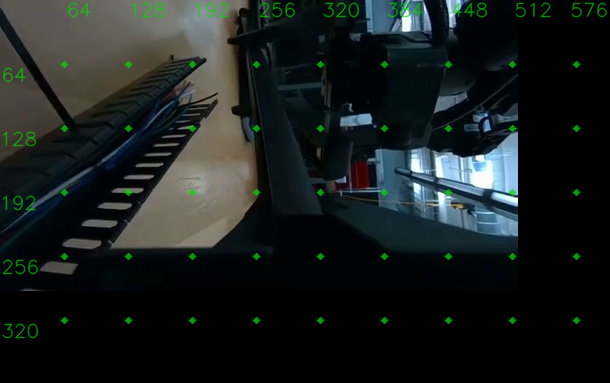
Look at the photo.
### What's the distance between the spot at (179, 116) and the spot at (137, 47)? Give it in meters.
0.071 m

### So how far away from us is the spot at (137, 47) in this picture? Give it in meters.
0.230 m

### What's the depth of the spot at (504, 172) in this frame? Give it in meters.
2.928 m

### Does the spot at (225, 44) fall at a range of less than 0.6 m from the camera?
yes

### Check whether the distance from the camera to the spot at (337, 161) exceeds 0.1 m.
yes

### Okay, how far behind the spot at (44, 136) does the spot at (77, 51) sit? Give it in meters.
0.025 m

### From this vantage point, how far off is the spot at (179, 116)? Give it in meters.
0.262 m

